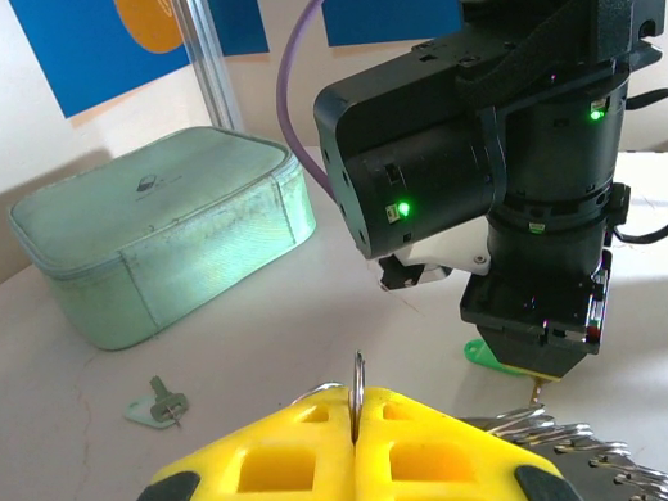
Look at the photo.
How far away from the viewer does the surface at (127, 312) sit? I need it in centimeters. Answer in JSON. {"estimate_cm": 42.8}
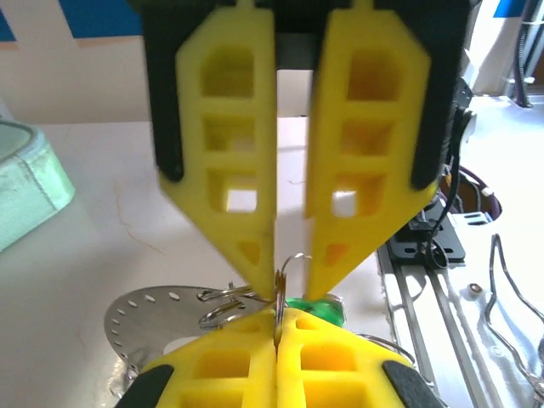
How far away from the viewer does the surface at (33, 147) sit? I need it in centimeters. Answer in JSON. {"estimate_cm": 37.0}
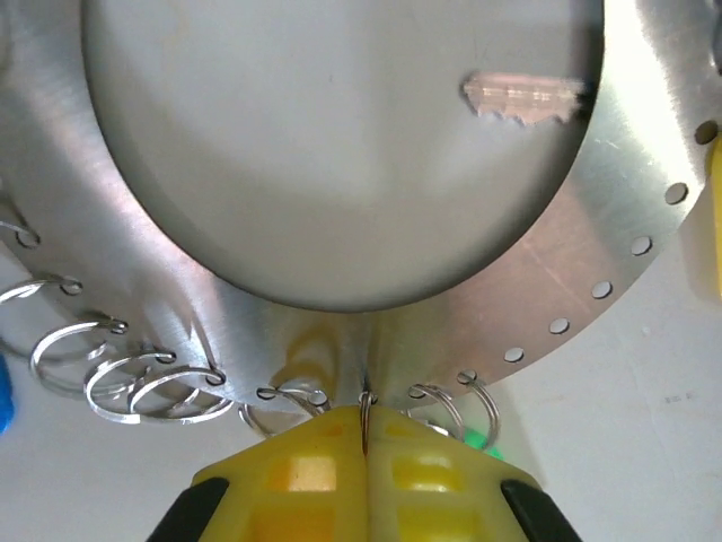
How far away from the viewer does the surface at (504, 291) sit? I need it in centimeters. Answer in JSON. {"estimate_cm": 9.4}
